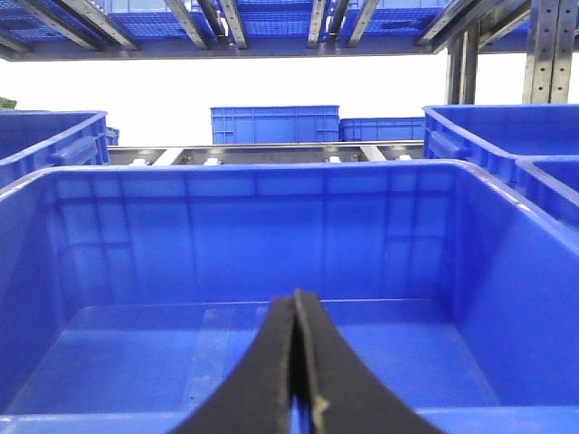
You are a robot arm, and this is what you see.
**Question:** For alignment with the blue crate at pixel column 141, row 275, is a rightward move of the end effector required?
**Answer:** Nope

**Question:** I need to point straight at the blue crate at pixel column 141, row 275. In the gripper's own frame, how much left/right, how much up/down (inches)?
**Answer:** Left by 6.4in; down by 6.6in

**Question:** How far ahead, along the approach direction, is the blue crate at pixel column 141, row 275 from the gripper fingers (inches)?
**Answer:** 12.9in

